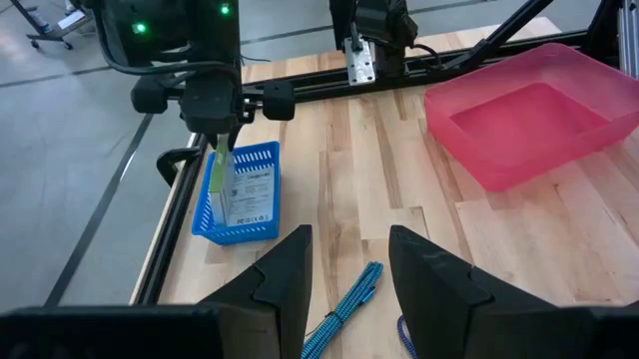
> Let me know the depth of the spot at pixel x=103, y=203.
~187.5 cm
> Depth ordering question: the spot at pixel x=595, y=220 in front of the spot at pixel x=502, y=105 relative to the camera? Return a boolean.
true
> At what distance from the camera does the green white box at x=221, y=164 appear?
~43.5 cm
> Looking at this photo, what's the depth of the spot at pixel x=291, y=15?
~305.1 cm
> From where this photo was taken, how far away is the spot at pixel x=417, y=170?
~49.9 cm
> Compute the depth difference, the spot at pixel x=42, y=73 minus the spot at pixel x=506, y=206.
~280.4 cm
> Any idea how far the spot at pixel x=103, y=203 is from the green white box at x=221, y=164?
~184.5 cm
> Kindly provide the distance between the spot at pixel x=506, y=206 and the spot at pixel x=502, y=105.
~21.7 cm
